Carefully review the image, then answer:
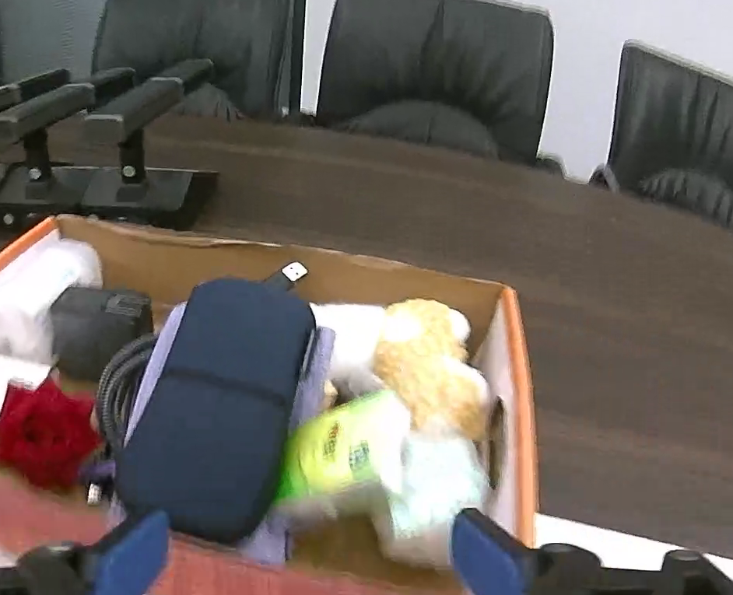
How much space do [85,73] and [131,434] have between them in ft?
10.78

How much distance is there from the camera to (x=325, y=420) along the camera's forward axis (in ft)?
0.87

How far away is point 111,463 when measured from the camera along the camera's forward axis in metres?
0.25

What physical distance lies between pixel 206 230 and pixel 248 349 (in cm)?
27.4

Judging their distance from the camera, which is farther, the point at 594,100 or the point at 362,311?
the point at 594,100

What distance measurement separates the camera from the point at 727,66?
6.983 feet

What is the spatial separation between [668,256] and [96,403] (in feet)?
1.97

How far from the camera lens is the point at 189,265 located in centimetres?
37.7

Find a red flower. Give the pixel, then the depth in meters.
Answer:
[41,432], 0.242 meters

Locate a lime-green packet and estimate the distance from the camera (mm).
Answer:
(343,447), 242 mm

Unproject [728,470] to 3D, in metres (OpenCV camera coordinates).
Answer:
(0.259, 0.110, 0.336)

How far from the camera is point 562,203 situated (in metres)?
0.67

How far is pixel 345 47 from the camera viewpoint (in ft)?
3.77

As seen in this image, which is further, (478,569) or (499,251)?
(499,251)

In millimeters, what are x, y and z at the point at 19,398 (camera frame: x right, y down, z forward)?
(-169, 45, 243)

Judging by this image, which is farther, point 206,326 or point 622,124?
point 622,124

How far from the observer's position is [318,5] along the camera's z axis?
2.46m

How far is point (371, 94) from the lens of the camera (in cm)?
118.6
